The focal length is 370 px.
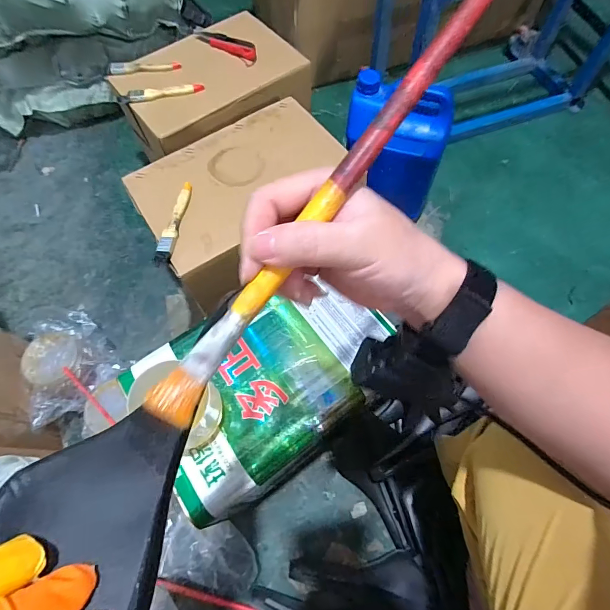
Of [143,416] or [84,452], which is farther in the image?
[143,416]

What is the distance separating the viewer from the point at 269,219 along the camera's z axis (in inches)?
7.75

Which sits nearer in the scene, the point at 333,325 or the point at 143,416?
the point at 143,416

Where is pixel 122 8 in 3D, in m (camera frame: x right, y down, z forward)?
(-0.402, -0.653, 0.821)

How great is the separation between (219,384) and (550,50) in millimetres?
1229

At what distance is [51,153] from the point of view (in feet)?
3.275

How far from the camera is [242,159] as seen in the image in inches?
26.05

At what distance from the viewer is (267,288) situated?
0.198 metres

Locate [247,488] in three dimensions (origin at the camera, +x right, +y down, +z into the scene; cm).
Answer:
(-6.9, 21.9, 44.7)

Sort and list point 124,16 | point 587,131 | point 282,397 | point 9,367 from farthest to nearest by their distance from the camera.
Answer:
point 587,131, point 124,16, point 9,367, point 282,397

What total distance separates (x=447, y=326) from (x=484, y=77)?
111.5cm

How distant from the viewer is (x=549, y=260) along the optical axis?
2.635 ft

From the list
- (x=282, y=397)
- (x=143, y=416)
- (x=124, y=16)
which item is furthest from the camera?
(x=124, y=16)

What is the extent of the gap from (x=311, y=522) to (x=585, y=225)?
2.813 feet

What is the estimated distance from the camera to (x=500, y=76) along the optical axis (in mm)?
1036

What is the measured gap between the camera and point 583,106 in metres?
0.948

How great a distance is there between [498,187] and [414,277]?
85.6 cm

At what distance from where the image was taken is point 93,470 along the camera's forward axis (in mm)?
171

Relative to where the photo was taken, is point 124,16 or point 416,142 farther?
point 124,16

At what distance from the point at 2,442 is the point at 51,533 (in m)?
0.552

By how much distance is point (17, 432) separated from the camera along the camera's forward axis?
59.9cm

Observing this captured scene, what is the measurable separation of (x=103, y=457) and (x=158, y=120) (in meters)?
0.684

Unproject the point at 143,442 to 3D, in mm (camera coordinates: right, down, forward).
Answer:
(-81, 68, 186)
